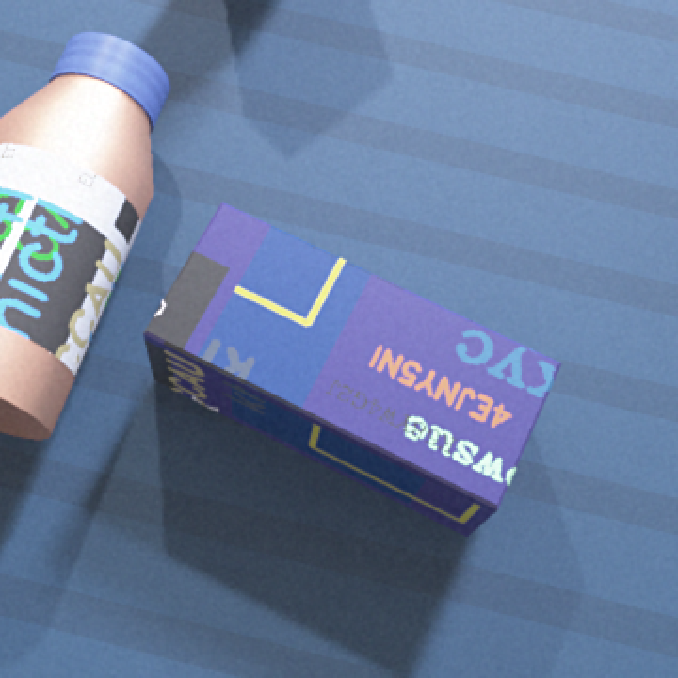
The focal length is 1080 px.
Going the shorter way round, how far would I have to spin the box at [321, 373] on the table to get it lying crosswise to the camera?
26°
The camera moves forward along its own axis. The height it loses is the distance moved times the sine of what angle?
69°
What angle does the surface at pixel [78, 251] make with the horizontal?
44°
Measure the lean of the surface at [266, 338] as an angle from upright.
90°
